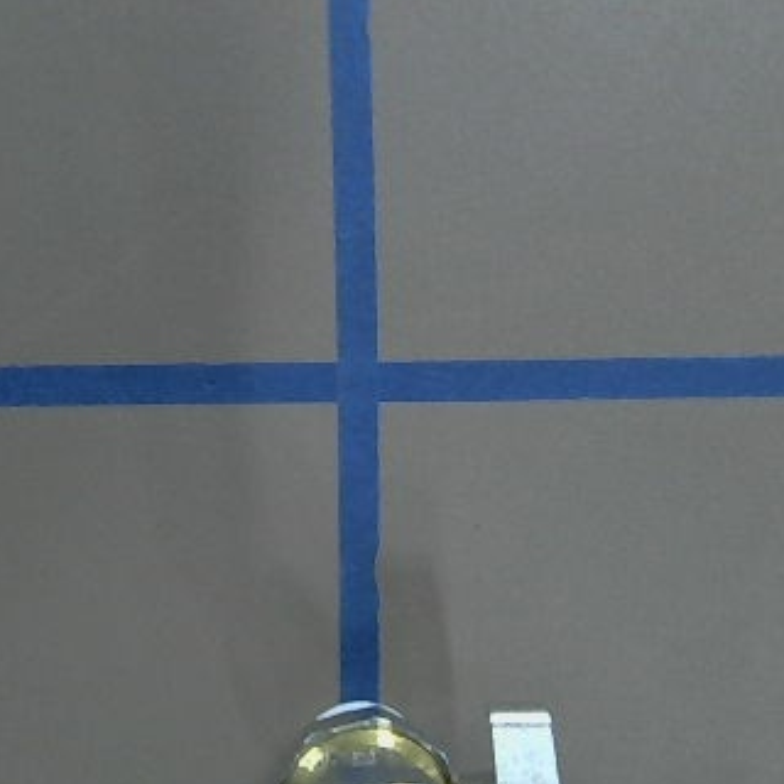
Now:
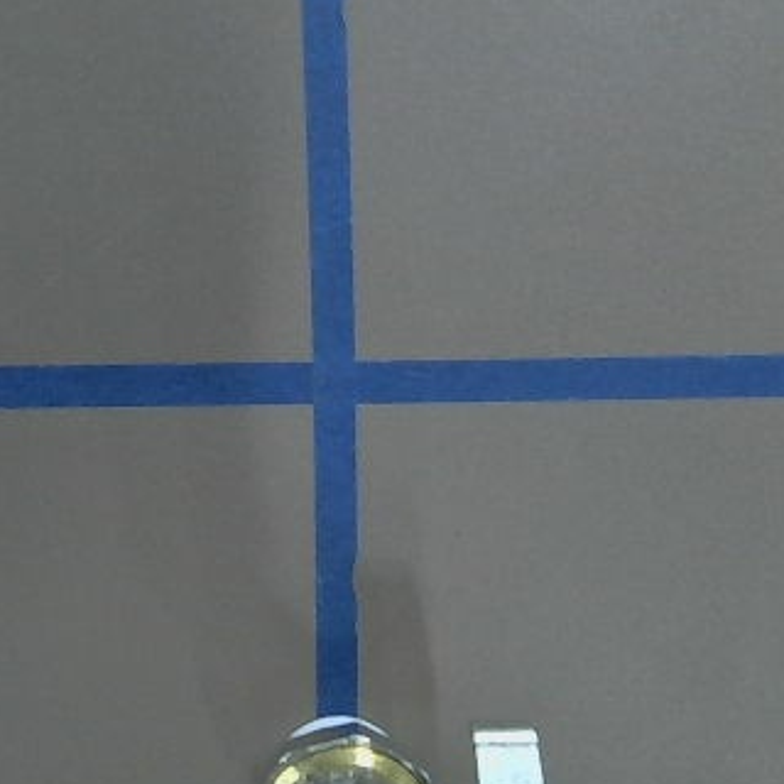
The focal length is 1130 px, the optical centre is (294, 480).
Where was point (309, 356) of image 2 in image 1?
[334, 357]
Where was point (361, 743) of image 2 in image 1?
[382, 725]
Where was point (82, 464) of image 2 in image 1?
[116, 459]
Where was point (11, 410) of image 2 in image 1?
[49, 407]
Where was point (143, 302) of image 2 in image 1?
[176, 305]
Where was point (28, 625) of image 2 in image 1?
[64, 613]
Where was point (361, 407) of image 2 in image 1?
[383, 406]
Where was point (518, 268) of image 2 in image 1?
[534, 273]
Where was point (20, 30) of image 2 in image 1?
[61, 46]
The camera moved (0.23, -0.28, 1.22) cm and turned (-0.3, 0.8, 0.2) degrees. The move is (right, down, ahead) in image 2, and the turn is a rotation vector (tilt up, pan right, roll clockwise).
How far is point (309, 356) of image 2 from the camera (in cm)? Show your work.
In image 1: (334, 357)
Lens distortion: small
Without the rotation = (334, 357) rotated by (0.3, -0.8, -0.2) degrees = (318, 351)
Disparity in x = 318 - 309 = 9 px, too small to triangulate
Depth by eye ≈ 26.5 cm
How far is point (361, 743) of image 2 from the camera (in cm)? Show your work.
In image 1: (382, 725)
Lens distortion: small
Without the rotation = (382, 725) rotated by (0.3, -0.8, -0.2) degrees = (367, 718)
Disparity in y = 718 - 743 = -25 px
Pixels from centre = 718 - 480 = 238 px
Depth = (focal length × move down - pixels from centre × move ahead) / disparity = (1130 × (-0.28) - 238 × 1.22) / (-25) = (-316.4 - 290.36) / (-25) = -606.76 / (-25) = 24.3 cm
